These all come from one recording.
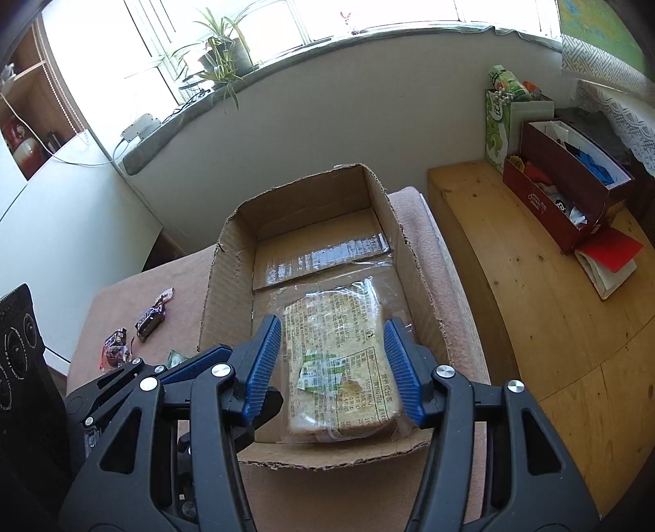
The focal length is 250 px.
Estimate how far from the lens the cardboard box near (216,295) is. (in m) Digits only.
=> 0.216
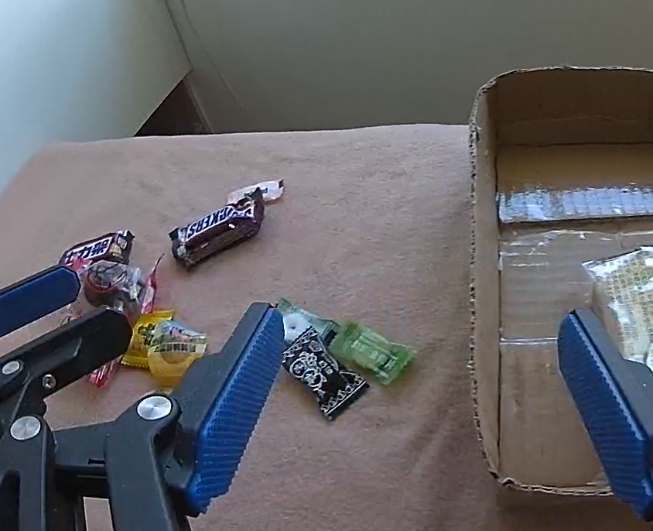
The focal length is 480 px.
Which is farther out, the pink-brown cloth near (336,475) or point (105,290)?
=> point (105,290)
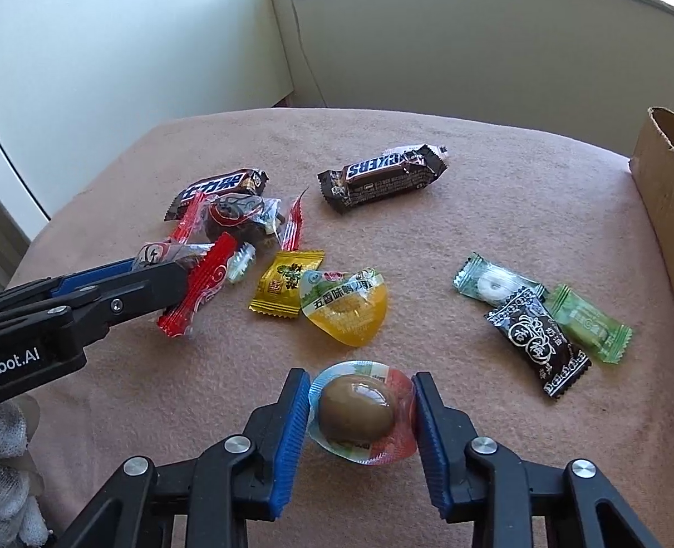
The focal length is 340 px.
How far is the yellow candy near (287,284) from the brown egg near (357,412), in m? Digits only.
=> 0.088
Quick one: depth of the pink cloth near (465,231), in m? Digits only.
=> 0.187
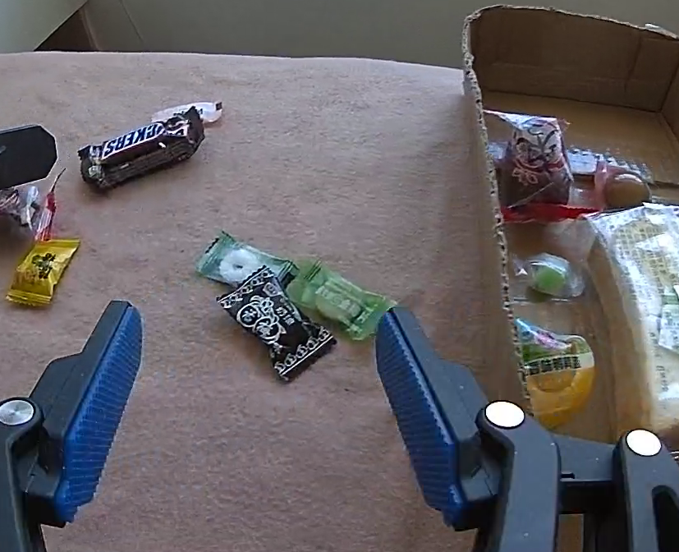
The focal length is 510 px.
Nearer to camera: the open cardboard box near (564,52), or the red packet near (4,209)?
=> red packet
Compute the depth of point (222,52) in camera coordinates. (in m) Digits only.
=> 0.765
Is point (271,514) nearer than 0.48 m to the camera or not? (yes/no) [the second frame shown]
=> yes
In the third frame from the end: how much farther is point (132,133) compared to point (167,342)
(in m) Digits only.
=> 0.489
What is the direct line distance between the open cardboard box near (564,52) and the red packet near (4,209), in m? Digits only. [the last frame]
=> 0.354
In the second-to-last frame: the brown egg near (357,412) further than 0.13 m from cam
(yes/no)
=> no
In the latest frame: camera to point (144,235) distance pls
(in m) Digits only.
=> 0.255
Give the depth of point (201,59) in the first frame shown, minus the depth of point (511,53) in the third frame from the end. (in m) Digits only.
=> -0.203
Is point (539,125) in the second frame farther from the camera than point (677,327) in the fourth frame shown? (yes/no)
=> yes
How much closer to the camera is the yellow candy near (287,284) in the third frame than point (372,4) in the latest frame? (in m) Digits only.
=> 0.493
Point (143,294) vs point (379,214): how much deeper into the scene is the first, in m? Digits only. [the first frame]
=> 0.106
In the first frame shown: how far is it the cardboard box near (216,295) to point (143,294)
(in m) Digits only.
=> 0.275
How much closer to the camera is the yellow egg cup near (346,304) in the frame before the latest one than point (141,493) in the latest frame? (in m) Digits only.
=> 0.024
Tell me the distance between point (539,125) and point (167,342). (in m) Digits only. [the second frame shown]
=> 0.290
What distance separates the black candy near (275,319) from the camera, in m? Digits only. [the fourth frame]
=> 0.215
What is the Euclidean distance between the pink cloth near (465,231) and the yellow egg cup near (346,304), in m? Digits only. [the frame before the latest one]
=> 0.086
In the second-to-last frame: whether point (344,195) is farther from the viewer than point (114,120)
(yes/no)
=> no
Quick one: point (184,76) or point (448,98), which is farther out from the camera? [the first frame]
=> point (184,76)
